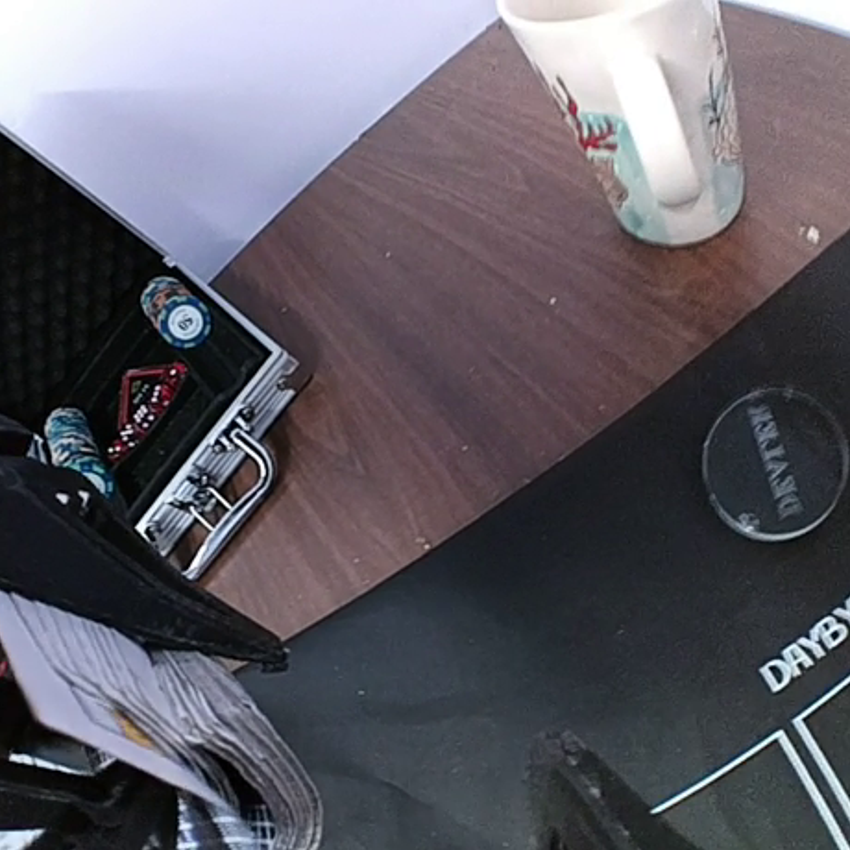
**Question:** How far forward along the approach axis does the mug sit relative to the gripper's fingertips (metres)? Just the number.
**Answer:** 0.147

**Question:** Must the jaws be moved left so they line up with the mug?
**Answer:** no

**Question:** Should the gripper go up or down in the onboard camera view so it's aimed squarely at the mug?
**Answer:** up

